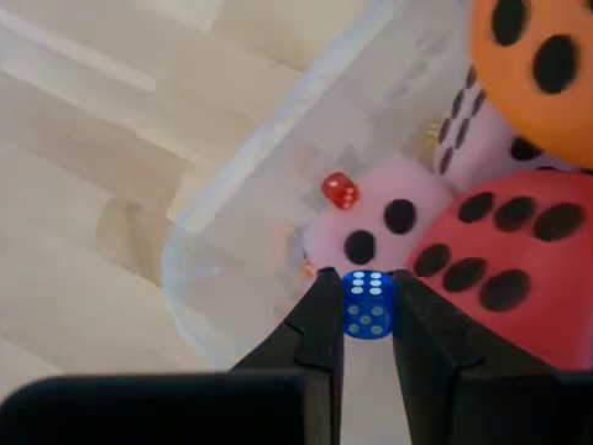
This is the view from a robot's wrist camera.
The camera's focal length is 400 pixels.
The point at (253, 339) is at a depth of 29.3 cm.
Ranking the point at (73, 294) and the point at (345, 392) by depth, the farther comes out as the point at (73, 294).
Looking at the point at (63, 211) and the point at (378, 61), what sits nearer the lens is the point at (378, 61).
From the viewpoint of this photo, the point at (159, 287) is 30.9 cm away.
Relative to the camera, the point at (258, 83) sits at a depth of 29.9 cm.
